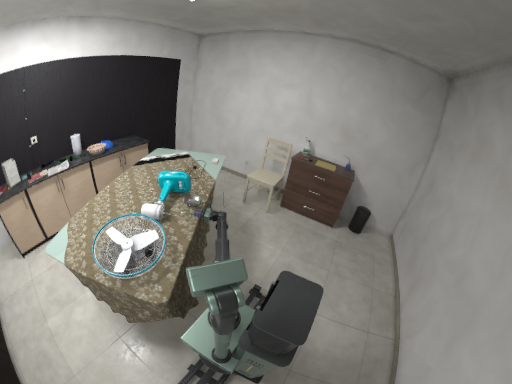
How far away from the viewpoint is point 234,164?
362.9 centimetres

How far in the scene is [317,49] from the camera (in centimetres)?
215.4

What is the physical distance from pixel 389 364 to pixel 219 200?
2.973m

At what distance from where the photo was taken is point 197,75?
10.625 feet

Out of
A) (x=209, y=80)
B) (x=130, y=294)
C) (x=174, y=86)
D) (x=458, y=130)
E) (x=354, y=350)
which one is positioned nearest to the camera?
(x=130, y=294)

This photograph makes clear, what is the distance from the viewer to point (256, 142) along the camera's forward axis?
3.232 m

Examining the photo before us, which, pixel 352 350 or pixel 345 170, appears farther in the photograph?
pixel 345 170

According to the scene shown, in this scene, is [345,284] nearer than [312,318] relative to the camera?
No

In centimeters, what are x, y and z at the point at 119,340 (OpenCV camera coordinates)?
(-106.1, 115.4, 91.4)

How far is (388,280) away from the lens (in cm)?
184.9

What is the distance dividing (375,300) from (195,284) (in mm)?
2161

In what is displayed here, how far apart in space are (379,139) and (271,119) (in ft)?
5.536

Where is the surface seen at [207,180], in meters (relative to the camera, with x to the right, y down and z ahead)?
(-0.457, -0.108, 1.780)

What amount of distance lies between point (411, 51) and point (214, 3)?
95.78 inches

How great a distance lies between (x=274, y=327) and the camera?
0.440 m

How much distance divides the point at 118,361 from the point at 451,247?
9.338 feet

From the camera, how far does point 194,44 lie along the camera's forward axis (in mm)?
2817

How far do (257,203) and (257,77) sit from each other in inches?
80.27

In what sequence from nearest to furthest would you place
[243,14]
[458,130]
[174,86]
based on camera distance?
[458,130], [243,14], [174,86]

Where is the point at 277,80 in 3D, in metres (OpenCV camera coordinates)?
(0.332, -1.721, 2.633)

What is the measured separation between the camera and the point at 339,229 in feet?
8.780

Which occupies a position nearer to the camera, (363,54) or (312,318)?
(312,318)

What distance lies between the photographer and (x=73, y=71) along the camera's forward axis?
4.249 feet
